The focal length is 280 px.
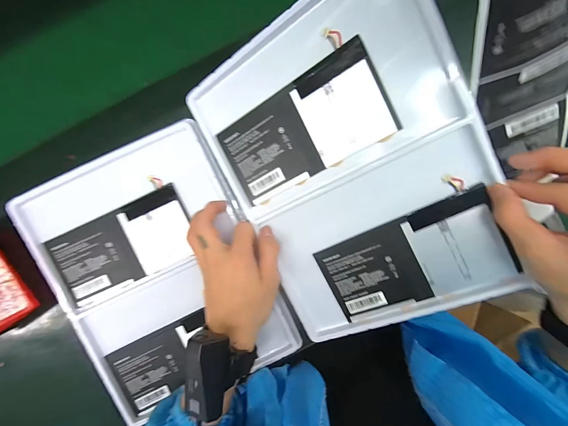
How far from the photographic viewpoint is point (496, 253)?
252 millimetres

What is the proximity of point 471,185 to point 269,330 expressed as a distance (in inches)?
11.39

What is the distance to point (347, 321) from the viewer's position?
316 mm

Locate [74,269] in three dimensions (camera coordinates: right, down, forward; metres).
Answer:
(-0.258, 0.070, 0.348)

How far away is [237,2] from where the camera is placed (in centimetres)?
52.6

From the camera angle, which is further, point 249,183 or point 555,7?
point 249,183

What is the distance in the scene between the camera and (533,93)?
24.5 centimetres

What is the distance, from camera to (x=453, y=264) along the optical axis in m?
0.266

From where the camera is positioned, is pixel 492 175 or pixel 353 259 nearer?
pixel 492 175

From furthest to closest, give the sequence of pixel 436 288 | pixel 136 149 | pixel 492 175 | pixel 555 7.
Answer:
1. pixel 136 149
2. pixel 436 288
3. pixel 492 175
4. pixel 555 7

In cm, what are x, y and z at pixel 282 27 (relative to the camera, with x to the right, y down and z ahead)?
(-0.1, -17.4, 26.6)

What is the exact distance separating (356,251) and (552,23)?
0.223 meters

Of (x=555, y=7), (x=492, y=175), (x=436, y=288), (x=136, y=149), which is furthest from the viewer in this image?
(x=136, y=149)

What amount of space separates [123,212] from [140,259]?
6.2 centimetres

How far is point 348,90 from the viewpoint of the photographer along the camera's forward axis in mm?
260

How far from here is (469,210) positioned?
0.827 ft

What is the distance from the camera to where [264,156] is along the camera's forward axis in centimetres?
30.4

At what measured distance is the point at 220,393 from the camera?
246 millimetres

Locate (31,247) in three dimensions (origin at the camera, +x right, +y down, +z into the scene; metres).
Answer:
(-0.301, 0.042, 0.340)

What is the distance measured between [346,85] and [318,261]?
0.181 m

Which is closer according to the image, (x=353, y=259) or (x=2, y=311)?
(x=353, y=259)

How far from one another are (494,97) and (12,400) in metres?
0.791

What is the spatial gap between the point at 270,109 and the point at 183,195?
15.3cm
